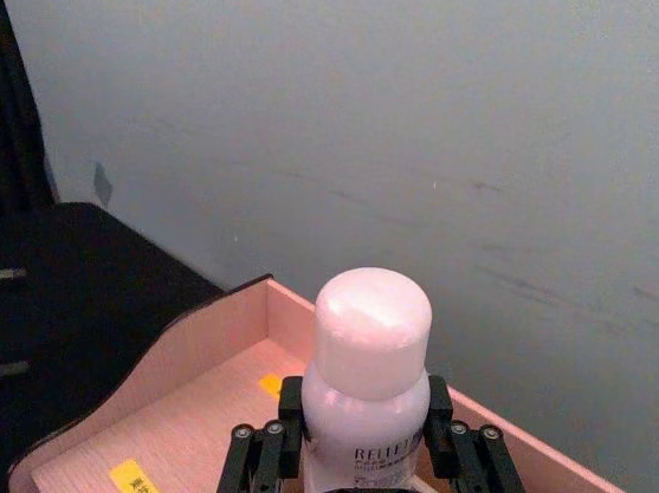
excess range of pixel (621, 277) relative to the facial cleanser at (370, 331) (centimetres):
14
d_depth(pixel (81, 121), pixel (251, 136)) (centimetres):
27
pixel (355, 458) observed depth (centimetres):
14
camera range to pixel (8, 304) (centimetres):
53
